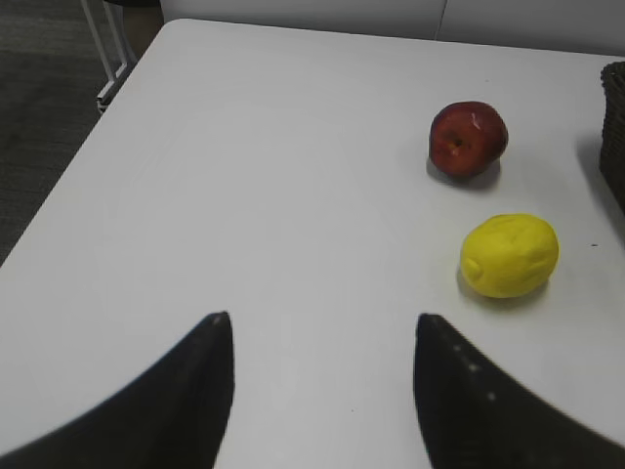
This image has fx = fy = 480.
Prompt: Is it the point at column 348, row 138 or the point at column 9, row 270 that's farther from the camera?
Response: The point at column 348, row 138.

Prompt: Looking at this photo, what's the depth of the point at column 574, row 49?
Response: 60.6 centimeters.

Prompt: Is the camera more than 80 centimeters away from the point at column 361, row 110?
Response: No.

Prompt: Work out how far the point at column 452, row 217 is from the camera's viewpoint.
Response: 41.4 centimeters.

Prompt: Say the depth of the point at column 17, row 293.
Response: 37.4 centimeters.

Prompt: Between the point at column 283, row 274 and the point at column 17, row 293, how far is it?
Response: 20.6 centimeters.

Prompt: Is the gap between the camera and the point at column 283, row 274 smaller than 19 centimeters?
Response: No.

